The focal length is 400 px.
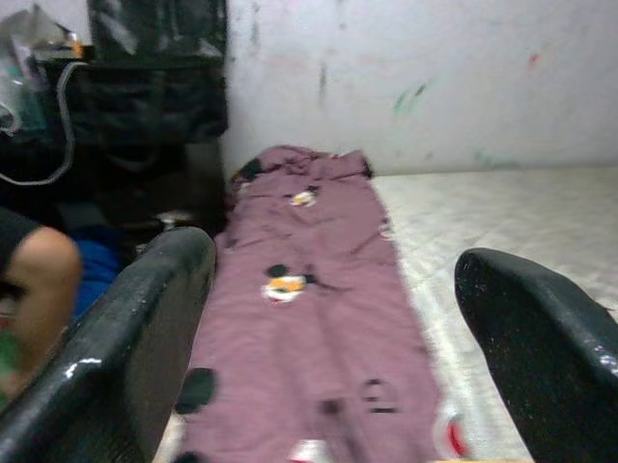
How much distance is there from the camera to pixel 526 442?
0.246 feet

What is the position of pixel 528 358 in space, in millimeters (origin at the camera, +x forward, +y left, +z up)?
(73, -41, -24)

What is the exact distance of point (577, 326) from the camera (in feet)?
0.21

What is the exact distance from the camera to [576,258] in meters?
0.86

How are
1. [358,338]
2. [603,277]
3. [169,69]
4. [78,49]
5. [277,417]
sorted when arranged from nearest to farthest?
[277,417] < [358,338] < [603,277] < [169,69] < [78,49]

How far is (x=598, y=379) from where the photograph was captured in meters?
0.06

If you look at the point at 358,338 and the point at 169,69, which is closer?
the point at 358,338

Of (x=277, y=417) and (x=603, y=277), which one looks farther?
(x=603, y=277)

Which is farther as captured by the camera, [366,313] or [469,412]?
[366,313]

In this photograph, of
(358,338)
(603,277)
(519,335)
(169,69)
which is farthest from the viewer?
(169,69)

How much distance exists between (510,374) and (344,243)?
0.86 meters

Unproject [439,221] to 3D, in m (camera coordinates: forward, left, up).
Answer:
(1.085, -0.361, 0.021)

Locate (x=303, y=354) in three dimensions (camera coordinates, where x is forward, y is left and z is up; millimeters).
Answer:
(633, 10, -203)

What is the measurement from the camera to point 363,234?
97.3cm

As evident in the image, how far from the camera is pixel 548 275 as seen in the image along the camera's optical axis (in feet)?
0.25

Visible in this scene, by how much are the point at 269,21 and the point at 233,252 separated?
0.81 meters

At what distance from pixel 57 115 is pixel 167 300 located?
1168mm

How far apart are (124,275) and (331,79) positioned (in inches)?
55.01

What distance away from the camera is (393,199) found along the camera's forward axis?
4.111ft

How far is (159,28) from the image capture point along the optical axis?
1.25 meters

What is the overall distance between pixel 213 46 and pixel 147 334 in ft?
4.57

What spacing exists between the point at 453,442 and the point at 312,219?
0.68 metres

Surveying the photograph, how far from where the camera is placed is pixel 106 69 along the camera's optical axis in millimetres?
954
